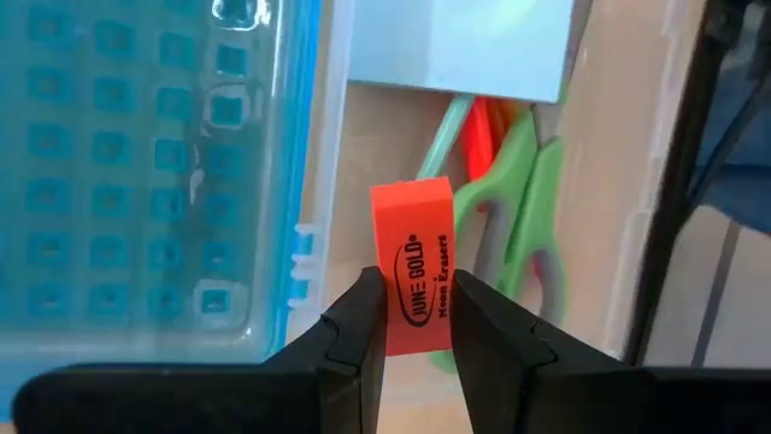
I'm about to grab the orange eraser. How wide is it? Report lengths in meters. About 0.018 metres.
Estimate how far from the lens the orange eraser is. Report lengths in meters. About 0.092 metres.
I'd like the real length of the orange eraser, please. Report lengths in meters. About 0.044 metres.
